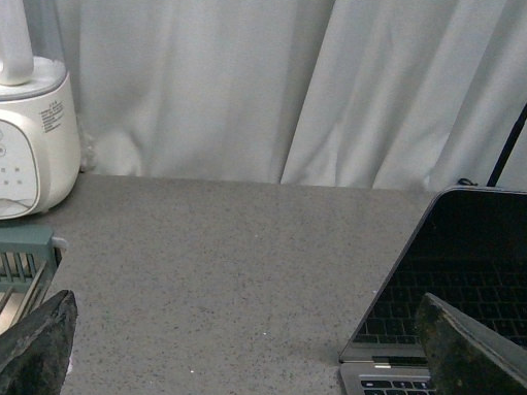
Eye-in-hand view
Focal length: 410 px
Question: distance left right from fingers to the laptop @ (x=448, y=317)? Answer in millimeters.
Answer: Right 41 mm

